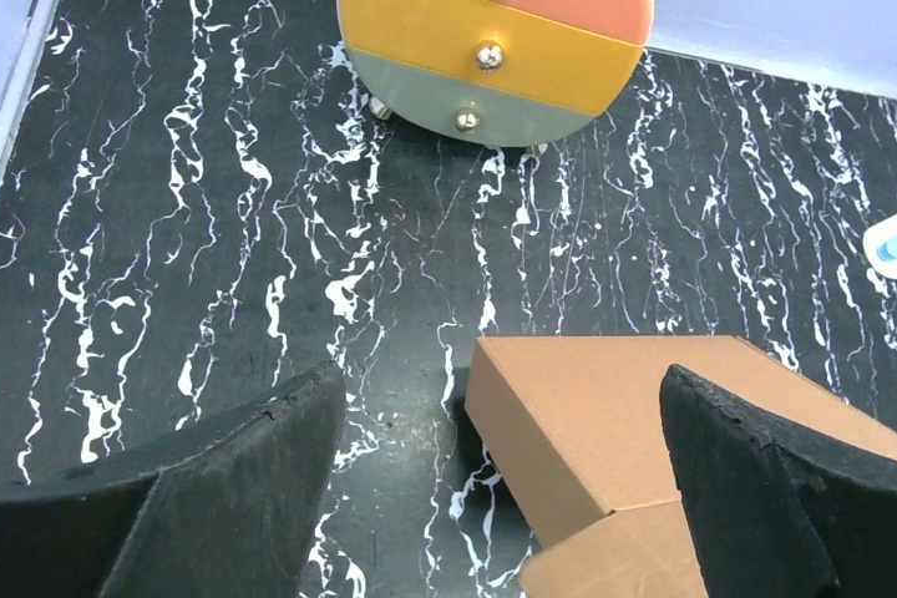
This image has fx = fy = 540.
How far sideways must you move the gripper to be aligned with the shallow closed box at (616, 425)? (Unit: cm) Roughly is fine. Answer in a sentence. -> The horizontal offset in the image from the tool tip to the shallow closed box at (616, 425) is 7 cm to the right.
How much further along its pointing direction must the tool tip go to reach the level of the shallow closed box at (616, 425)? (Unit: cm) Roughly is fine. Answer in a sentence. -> For the fingertips to be even with the shallow closed box at (616, 425), the arm must advance 7 cm.
